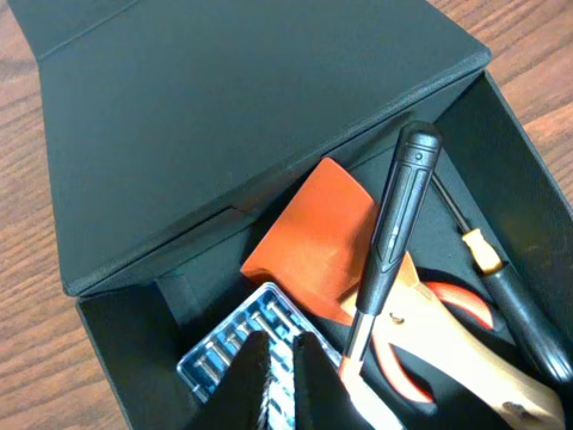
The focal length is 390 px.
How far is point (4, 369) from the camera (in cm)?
24.3
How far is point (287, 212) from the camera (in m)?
0.183
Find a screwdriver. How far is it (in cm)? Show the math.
Pixel: (542, 344)
Opposite edges: (489, 293), (516, 274)
Span in the image = √((516 − 489)² + (293 − 274)²) = 33 px
Real span ≈ 1.7 cm
Depth = focal length × real span ÷ span in the image = 390 × 1.7 ÷ 33 = 20.1 cm
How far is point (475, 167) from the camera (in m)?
0.200
